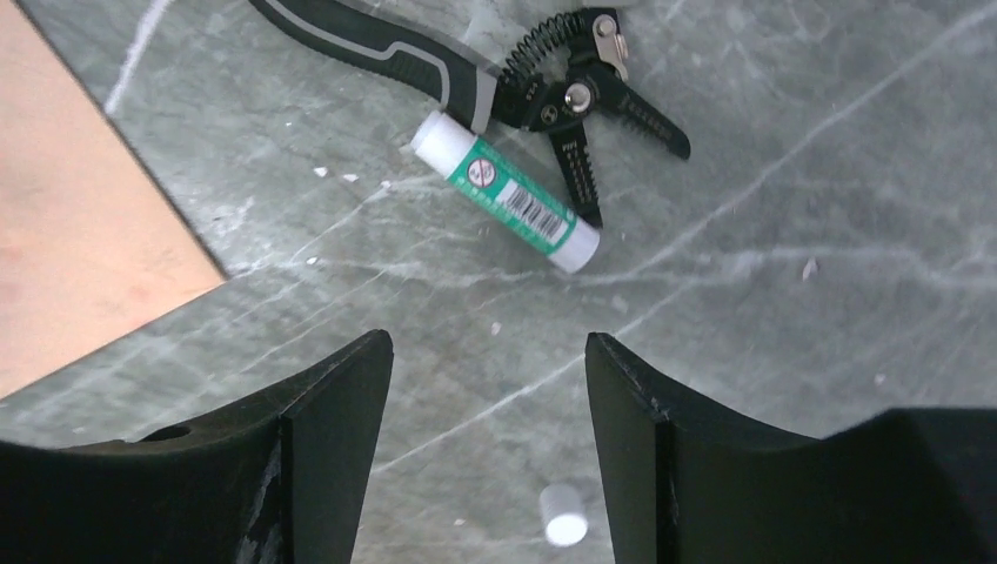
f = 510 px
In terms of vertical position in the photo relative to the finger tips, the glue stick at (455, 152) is further up.
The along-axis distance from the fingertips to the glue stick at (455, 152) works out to 64 millimeters.
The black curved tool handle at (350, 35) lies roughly 110 millimeters from the fingertips.
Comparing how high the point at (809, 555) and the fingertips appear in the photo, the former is lower.
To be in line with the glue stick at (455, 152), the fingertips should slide 12 millimeters to the left.
